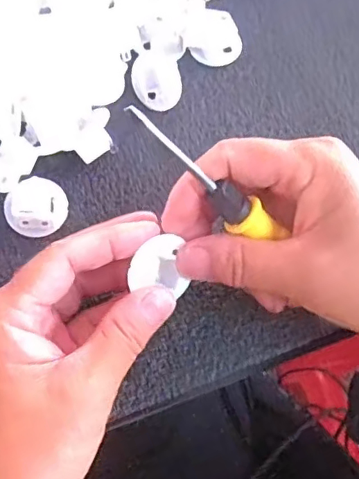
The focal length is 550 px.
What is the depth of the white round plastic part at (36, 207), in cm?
29.2
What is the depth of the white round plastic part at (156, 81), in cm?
31.9
